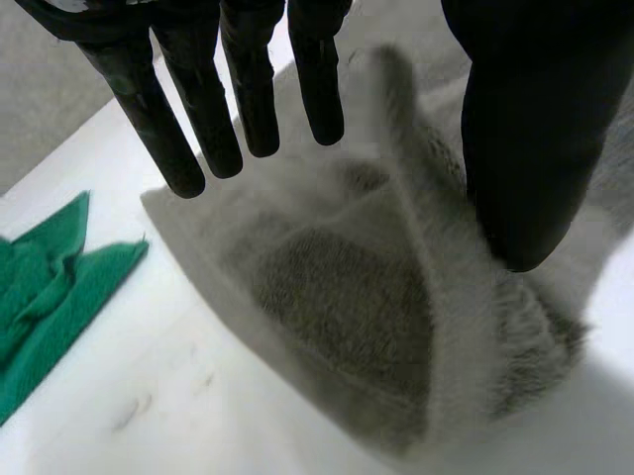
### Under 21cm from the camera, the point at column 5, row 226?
no

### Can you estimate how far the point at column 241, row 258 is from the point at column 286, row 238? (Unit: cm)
3.1cm

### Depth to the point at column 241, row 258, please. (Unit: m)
0.229m

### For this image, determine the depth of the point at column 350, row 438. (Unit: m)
0.144m

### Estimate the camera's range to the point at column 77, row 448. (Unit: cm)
20.5cm

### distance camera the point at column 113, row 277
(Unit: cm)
27.3cm

